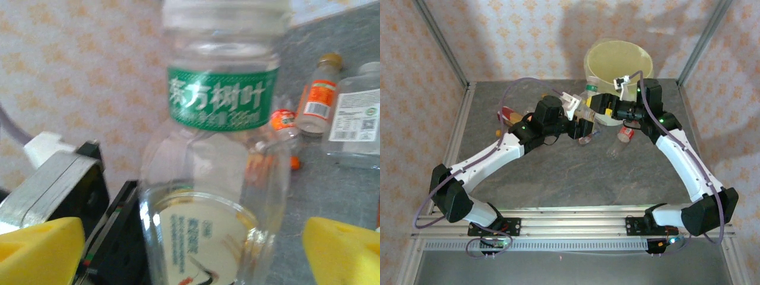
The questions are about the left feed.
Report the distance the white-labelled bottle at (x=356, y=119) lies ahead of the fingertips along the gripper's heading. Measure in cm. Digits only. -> 25.1
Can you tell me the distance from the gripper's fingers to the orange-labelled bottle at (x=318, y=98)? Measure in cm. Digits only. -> 38.6
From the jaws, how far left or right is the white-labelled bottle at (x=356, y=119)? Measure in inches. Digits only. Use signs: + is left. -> -9.5
